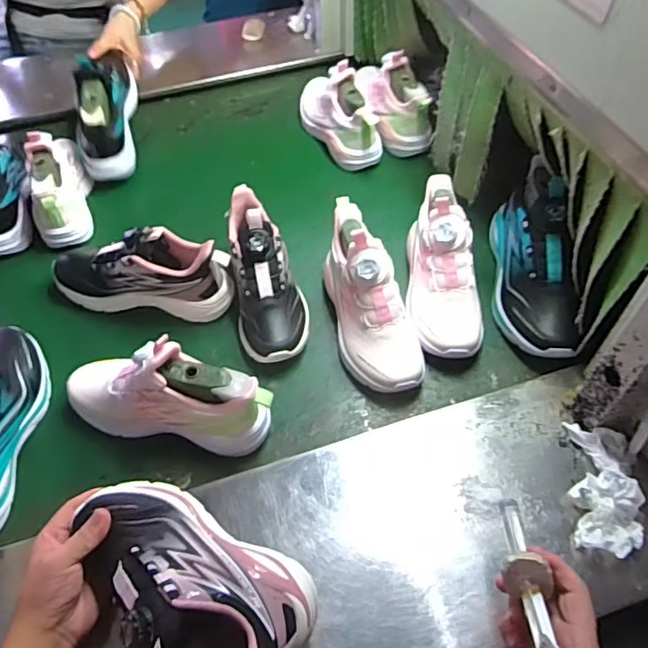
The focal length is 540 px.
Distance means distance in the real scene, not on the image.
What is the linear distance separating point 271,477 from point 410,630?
0.19m

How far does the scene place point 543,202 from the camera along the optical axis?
651 mm

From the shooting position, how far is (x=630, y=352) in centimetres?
48.9

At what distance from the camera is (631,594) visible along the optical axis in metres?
0.49

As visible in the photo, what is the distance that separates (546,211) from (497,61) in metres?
0.18

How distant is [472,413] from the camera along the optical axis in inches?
24.01

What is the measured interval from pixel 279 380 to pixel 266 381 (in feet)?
0.06

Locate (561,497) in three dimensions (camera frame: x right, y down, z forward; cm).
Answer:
(23.5, 17.1, 54.2)

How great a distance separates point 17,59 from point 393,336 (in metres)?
1.12

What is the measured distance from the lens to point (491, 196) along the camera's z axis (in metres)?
0.78

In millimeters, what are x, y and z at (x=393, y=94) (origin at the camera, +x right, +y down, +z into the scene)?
(112, -368, 879)

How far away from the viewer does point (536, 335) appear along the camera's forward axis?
0.64 metres

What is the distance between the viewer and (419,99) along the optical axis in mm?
823

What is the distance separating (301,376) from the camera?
0.68 metres

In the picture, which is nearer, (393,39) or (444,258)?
(444,258)

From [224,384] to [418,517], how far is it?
26.1 centimetres

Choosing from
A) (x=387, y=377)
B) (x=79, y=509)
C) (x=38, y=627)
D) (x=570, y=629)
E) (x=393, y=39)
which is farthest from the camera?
(x=393, y=39)

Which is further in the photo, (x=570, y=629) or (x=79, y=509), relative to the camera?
(x=79, y=509)

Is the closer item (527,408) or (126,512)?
(126,512)

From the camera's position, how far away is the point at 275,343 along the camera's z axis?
2.188 feet

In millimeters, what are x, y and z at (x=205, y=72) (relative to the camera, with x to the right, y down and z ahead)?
(-291, -619, 1334)

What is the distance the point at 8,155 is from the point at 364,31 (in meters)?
0.64

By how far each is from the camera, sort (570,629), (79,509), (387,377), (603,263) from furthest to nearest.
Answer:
(387,377), (603,263), (79,509), (570,629)
